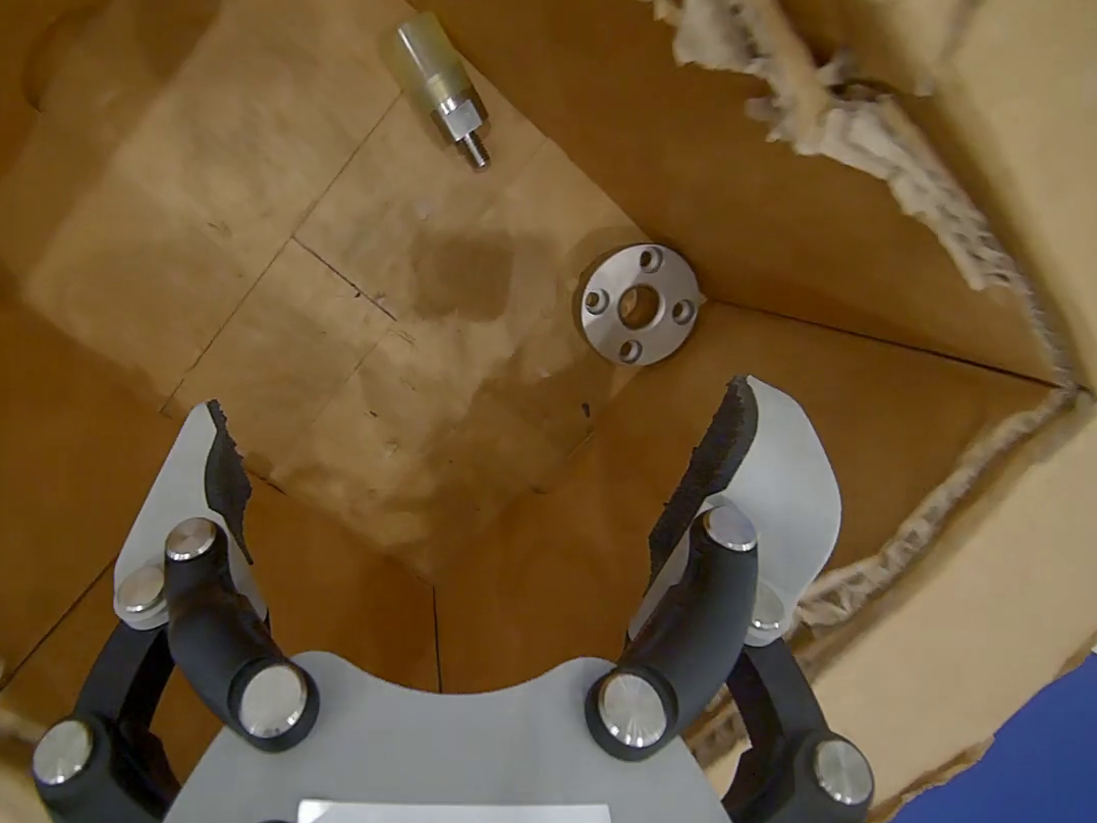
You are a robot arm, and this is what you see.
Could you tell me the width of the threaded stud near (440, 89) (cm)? 2.3 centimeters
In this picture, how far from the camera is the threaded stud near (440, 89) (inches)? 7.6 inches
